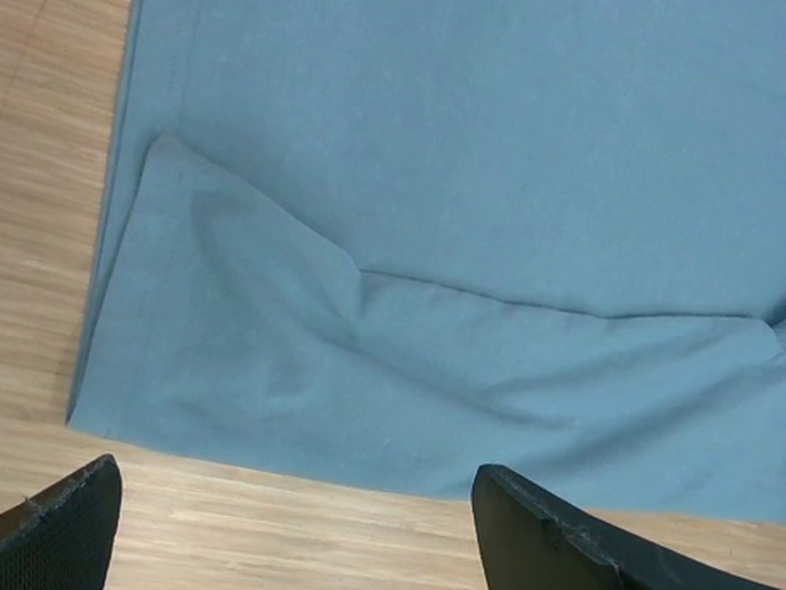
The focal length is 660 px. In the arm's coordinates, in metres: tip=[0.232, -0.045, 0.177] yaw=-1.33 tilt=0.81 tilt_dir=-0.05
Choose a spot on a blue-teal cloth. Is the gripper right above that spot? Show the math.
Blue-teal cloth: at (434, 230)
Going straight down, the gripper lands at: (201, 391)
Gap right in the image: about 0.116 m
Gap up in the image: about 0.078 m
Image right, in the arm's axes = (cos(yaw), sin(yaw)) = (cos(-1.33), sin(-1.33)) = (0.238, -0.971)
Image up, in the arm's axes = (-sin(yaw), cos(yaw)) = (0.971, 0.238)
Move = gap right * image right + gap up * image up = 0.116 * (0.238, -0.971) + 0.078 * (0.971, 0.238) = (0.103, -0.094) m
Goal = tip + move = (0.232, -0.045) + (0.103, -0.094) = (0.335, -0.139) m
Distance to move = sqrt(0.103^2 + (-0.094)^2) = 0.139 m
Lined up (within 0.02 m)? 0.139 >= 0.02, so no
